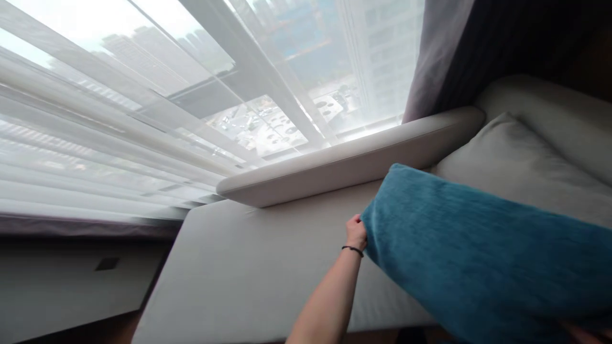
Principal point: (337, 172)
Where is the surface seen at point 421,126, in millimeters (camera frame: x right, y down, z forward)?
(322, -234, 592)

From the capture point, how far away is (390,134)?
58.9 centimetres

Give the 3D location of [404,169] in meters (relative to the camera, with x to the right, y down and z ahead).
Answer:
(0.182, -0.008, 0.418)

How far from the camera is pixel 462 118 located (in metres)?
0.60

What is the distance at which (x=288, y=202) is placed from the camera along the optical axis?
883mm

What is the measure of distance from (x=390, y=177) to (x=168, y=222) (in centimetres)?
194.6

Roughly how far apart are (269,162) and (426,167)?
85.1 centimetres

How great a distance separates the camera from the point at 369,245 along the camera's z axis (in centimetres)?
39.7

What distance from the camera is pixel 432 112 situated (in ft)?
1.90

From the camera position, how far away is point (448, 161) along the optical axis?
0.58m

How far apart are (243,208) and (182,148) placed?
1.709 ft

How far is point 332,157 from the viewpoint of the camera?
629 millimetres

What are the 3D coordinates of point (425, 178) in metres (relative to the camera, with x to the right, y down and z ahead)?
(0.210, 0.020, 0.370)

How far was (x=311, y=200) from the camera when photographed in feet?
2.85

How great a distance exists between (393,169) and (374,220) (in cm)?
19.3

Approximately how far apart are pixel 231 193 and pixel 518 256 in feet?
3.11

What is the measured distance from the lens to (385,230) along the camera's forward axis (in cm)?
36.2
